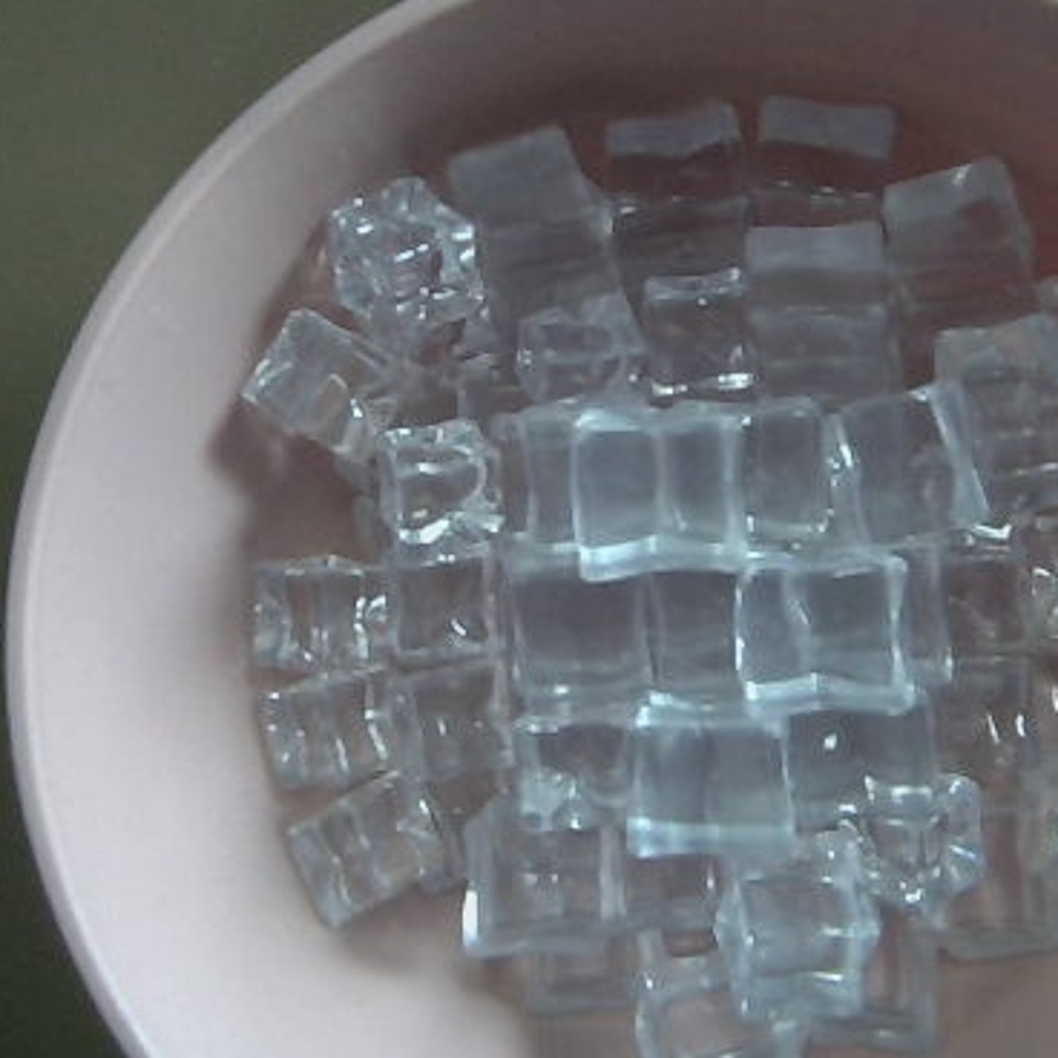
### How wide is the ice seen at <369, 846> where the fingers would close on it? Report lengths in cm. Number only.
2.4

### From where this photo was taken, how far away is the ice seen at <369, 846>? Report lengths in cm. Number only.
23.1

